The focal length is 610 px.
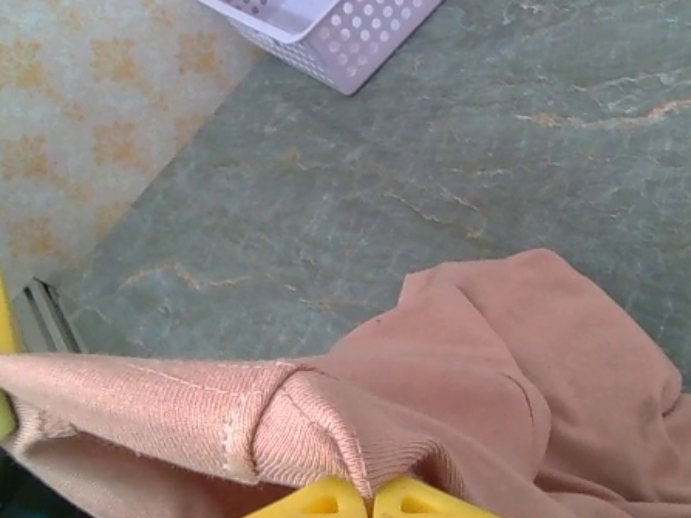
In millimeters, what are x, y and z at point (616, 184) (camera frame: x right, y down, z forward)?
(170, -47, 373)

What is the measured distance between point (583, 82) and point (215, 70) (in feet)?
1.506

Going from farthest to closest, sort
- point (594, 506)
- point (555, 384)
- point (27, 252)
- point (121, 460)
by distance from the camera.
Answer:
point (27, 252) > point (555, 384) > point (594, 506) > point (121, 460)

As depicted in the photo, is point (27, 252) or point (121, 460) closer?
point (121, 460)

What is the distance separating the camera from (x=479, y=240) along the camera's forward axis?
0.408 meters

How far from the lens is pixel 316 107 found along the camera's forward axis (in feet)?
1.938

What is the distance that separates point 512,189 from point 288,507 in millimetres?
368

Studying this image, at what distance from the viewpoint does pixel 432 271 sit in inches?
15.62

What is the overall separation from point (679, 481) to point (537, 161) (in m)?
0.235

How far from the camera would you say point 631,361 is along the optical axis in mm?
271

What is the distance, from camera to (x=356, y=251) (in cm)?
46.4

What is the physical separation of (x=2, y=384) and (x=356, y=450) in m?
0.075

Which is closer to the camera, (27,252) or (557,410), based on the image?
(557,410)

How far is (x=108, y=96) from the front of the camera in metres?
0.683

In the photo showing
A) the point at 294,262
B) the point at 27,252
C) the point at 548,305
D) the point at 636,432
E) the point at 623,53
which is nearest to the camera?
the point at 636,432

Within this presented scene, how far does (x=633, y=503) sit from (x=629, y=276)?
0.461ft

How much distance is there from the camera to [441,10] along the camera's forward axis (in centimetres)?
56.3

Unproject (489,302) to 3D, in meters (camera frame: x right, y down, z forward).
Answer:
(0.077, 0.023, 0.320)

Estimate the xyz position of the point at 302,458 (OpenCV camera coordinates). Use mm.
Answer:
(-6, 29, 88)

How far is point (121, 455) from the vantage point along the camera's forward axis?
12.7 cm

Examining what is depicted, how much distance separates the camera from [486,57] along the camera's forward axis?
497mm

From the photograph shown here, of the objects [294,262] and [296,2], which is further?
[296,2]

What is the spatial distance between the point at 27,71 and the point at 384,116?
37.6 centimetres
